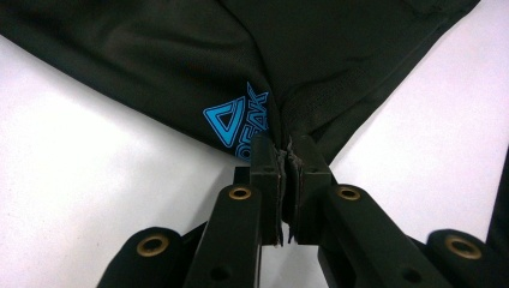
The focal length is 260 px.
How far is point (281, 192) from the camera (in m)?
0.083
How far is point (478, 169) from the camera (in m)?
0.127
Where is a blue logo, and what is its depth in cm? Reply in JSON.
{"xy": [225, 117], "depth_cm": 11.4}
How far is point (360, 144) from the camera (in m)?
0.130
